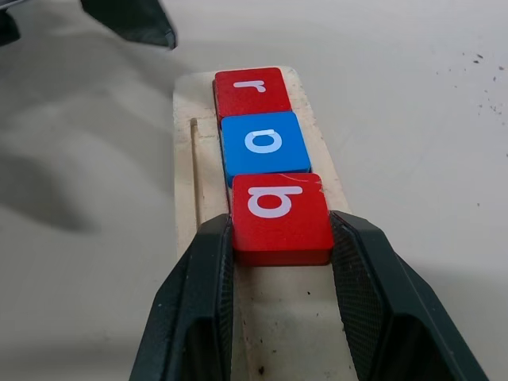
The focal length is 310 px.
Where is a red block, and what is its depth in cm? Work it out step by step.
Location: (281, 218)
Endpoints: (233, 220), (329, 218)
Size in pixels = √((329 − 233)² + (220 − 218)²) = 96 px
Actual size ≈ 2.9 cm
Depth = focal length × actual size / size in pixels = 310 × 2.9 / 96 = 9.4 cm
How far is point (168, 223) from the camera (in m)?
0.110
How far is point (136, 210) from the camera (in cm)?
11.3
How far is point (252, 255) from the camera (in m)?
0.089
